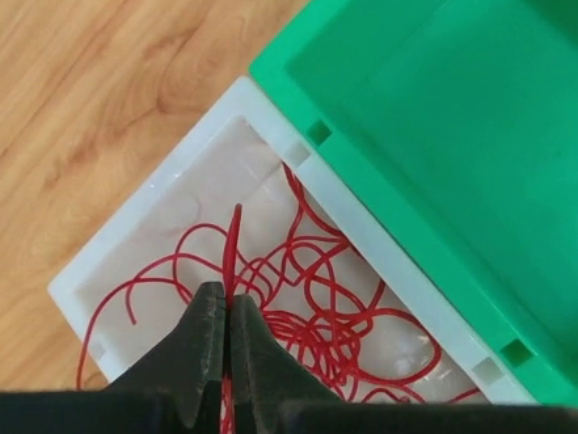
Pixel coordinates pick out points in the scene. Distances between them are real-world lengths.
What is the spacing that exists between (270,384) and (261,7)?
0.231m

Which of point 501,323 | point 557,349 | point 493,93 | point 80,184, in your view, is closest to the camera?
point 501,323

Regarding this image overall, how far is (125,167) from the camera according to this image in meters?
0.303

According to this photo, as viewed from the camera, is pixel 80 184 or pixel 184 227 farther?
pixel 80 184

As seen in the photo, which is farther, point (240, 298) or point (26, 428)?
point (240, 298)

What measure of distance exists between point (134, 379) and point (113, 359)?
0.145 metres

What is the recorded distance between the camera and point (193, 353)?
0.313 ft

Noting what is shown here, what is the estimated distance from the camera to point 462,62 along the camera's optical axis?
0.246 meters

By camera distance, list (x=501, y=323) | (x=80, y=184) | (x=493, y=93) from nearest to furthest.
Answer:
(x=501, y=323) → (x=493, y=93) → (x=80, y=184)

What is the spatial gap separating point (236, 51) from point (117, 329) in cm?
14.6

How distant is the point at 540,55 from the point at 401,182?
7.3cm

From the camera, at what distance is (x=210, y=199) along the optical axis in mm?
242

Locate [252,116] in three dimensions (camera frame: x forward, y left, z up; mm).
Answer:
(195, 13, 35)

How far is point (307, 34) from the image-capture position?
18.7 cm

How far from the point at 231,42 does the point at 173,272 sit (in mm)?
117

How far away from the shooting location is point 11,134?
329 mm

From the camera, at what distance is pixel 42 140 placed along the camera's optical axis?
0.321 m

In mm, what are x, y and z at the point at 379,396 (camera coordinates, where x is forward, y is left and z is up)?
(256, -40, -80)

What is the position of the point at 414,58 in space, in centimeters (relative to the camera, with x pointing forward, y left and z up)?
(25.1, -5.3, 6.8)

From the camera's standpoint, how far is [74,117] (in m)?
0.313

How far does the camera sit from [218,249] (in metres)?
0.279

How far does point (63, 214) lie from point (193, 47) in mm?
121

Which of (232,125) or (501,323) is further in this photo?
(232,125)
